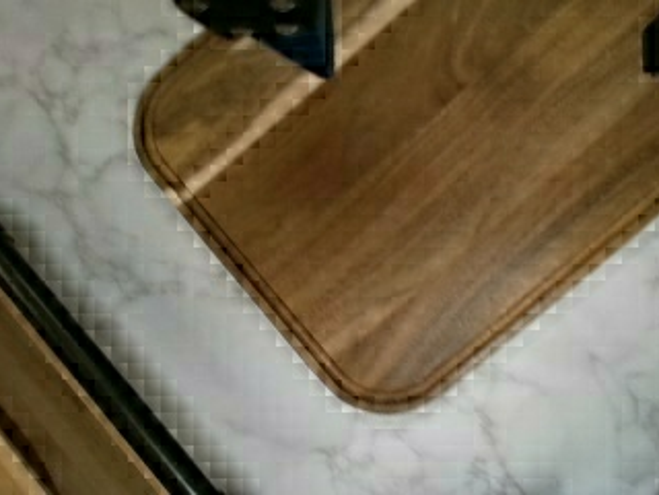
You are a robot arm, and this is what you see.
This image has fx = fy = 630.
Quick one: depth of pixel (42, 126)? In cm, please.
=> 49.9 cm
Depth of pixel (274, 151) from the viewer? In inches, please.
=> 17.9 in
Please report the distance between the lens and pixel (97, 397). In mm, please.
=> 380 mm
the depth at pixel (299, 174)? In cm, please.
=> 45.1 cm
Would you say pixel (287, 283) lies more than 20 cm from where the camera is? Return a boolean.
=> true
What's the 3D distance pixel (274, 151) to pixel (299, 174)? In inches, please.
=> 1.0 in
